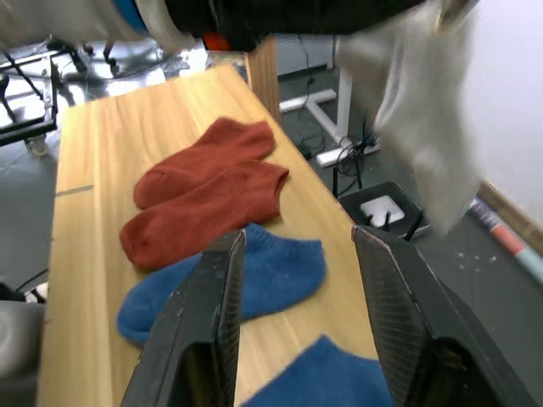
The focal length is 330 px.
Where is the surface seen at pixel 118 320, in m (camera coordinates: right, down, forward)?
(-0.122, 0.093, 0.257)

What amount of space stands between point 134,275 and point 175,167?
0.436ft

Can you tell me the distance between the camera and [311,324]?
0.25 m

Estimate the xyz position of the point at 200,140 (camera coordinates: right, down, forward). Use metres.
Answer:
(-0.092, -0.077, 0.416)

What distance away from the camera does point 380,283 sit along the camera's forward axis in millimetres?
80

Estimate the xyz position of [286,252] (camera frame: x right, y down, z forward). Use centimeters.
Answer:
(1.1, 4.4, 28.9)

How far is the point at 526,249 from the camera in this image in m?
0.98

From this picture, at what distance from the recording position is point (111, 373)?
0.26 metres

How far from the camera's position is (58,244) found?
35.7 cm

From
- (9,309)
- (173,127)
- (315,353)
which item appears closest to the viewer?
(315,353)

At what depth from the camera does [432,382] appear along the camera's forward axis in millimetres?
61

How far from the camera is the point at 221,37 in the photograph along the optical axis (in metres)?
0.16

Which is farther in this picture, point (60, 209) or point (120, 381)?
point (60, 209)

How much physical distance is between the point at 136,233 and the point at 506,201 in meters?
1.15

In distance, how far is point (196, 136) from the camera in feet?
1.49

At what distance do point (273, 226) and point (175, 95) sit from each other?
32.8 centimetres

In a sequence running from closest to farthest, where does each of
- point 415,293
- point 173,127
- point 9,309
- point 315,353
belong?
point 415,293 < point 315,353 < point 9,309 < point 173,127

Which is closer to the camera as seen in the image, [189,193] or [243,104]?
[189,193]

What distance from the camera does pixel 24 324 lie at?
12.79 inches

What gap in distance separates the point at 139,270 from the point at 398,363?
0.964 feet

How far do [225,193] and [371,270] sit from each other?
278 mm

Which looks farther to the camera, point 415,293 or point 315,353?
point 315,353

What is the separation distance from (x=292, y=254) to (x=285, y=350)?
0.08 metres
